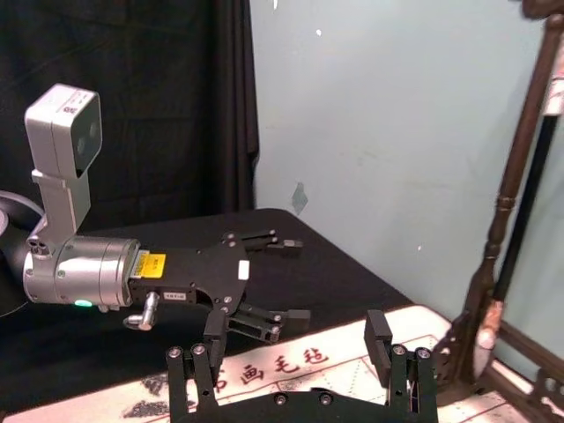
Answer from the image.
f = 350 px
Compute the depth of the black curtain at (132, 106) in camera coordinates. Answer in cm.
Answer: roughly 70.9 centimetres
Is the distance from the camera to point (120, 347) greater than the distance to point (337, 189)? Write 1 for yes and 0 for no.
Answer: 0
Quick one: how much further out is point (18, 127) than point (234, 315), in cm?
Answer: roughly 34.7 centimetres
